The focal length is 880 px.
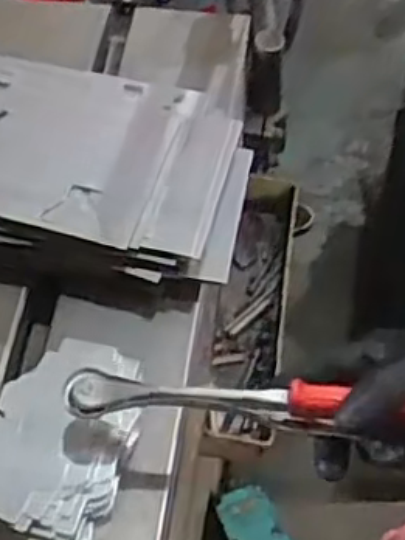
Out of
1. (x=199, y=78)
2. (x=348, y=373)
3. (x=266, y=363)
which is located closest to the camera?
(x=348, y=373)

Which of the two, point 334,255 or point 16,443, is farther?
point 334,255

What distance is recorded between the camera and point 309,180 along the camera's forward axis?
1.957m

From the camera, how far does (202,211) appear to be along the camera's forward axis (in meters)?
0.624

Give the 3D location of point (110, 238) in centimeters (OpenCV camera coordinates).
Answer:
(-6.3, -2.2, 60.3)

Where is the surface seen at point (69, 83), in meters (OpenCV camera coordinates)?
(-0.103, -0.145, 0.681)

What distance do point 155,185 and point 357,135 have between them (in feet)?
4.966

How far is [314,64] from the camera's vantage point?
2.076 m

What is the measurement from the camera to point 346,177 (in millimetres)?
1926

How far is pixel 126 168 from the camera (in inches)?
24.99

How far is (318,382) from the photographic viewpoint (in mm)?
484

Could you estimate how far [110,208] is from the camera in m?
0.616

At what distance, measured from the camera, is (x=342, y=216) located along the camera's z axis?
6.353 feet

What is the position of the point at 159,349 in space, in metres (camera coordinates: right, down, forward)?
(-0.033, 0.060, 0.666)

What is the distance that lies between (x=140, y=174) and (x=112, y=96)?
0.079 m

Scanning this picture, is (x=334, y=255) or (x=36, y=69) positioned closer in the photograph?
(x=36, y=69)

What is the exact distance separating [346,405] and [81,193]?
0.845 feet

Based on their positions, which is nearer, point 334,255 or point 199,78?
point 199,78

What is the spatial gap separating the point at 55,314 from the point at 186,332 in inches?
3.89

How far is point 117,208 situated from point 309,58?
61.28 inches

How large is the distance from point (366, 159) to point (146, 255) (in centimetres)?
145.2

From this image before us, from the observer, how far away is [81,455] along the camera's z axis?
53.9 cm

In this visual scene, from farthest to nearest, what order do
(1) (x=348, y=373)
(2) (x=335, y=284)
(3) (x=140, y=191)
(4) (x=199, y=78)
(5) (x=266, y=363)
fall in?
(2) (x=335, y=284) → (5) (x=266, y=363) → (4) (x=199, y=78) → (3) (x=140, y=191) → (1) (x=348, y=373)
